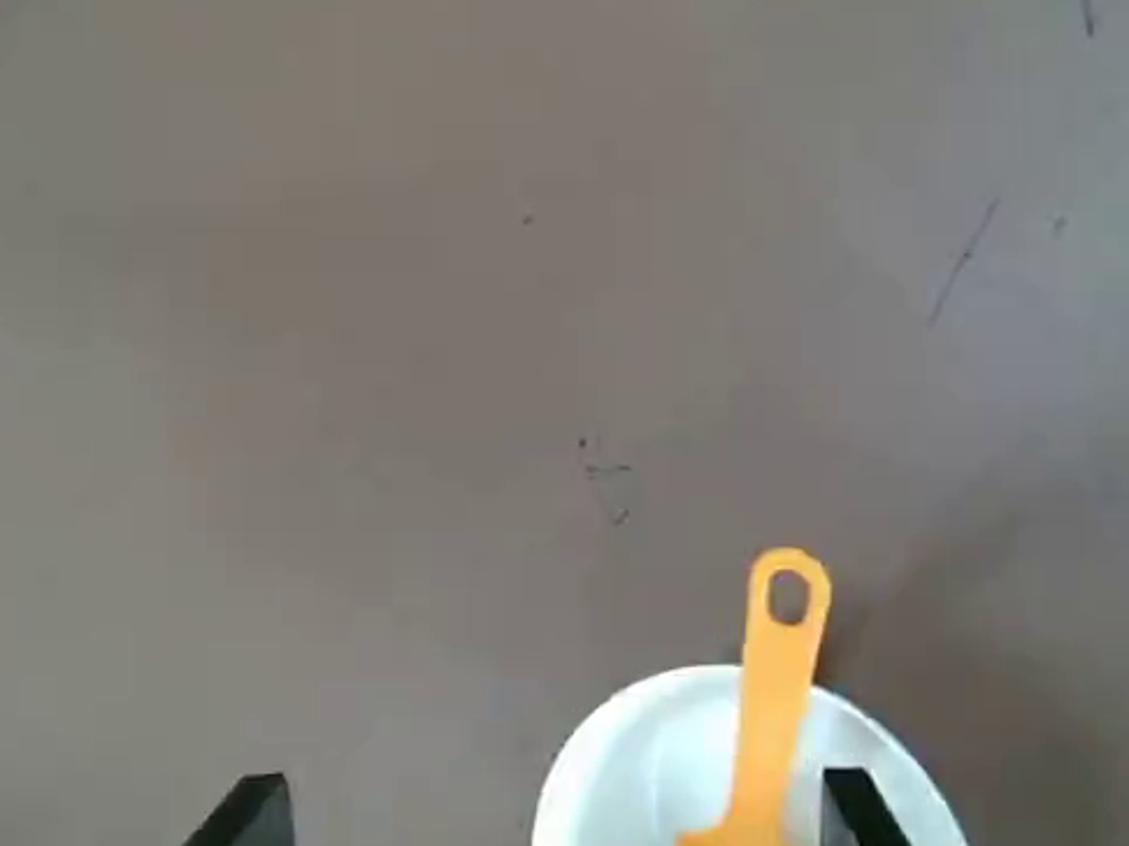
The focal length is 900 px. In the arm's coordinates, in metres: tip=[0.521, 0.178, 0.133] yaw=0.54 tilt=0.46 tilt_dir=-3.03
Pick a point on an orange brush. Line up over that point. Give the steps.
Orange brush: at (763, 751)
Going straight down, the gripper lands at: (721, 689)
Error right in the picture: about 0.008 m
Error up in the picture: about -0.018 m
Picture right, in the arm's axes = (cos(yaw), sin(yaw)) = (cos(0.54), sin(0.54)) = (0.858, 0.514)
Picture up, in the arm's axes = (-sin(yaw), cos(yaw)) = (-0.514, 0.858)
Move = error right * picture right + error up * picture up = 0.008 * (0.858, 0.514) + (-0.018) * (-0.514, 0.858) = (0.016, -0.011) m
Target = tip + move = (0.521, 0.178) + (0.016, -0.011) = (0.537, 0.167) m
Distance to move = sqrt(0.016^2 + (-0.011)^2) = 0.019 m
Lined up to begin with (within 0.02 m)? 0.019 < 0.02, so yes
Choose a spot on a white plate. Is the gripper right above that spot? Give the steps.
White plate: at (635, 830)
Going straight down, the gripper lands at: (721, 689)
Error right in the picture: about -0.037 m
Error up in the picture: about -0.049 m
Picture right, in the arm's axes = (cos(yaw), sin(yaw)) = (cos(0.54), sin(0.54)) = (0.858, 0.514)
Picture up, in the arm's axes = (-sin(yaw), cos(yaw)) = (-0.514, 0.858)
Move = error right * picture right + error up * picture up = -0.037 * (0.858, 0.514) + (-0.049) * (-0.514, 0.858) = (-0.007, -0.061) m
Target = tip + move = (0.521, 0.178) + (-0.007, -0.061) = (0.514, 0.117) m
Distance to move = sqrt((-0.007)^2 + (-0.061)^2) = 0.061 m
Lined up (within 0.02 m)? 0.061 >= 0.02, so no
